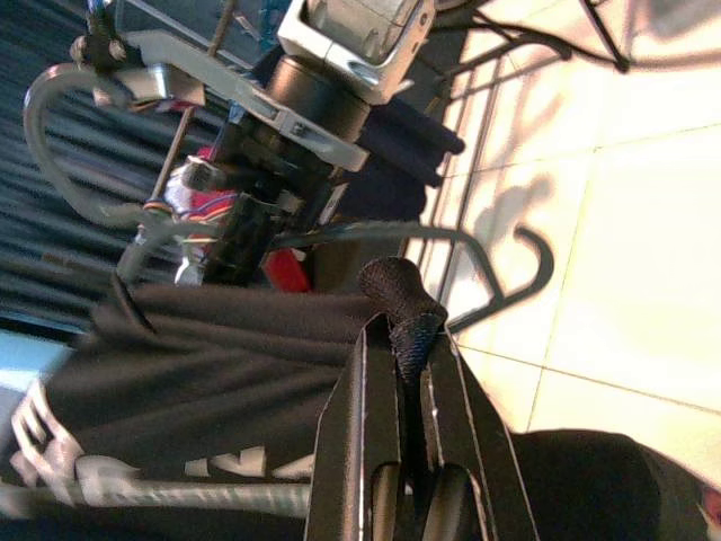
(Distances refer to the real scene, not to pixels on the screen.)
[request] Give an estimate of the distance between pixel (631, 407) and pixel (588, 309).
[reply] Roughly 7 inches.
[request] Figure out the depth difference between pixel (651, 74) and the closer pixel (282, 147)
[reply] About 26 inches further away.
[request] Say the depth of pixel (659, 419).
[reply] Estimated at 28 inches.
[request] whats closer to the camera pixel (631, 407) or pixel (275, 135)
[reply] Should be pixel (275, 135).
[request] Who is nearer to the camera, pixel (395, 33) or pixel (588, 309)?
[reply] Going with pixel (395, 33).
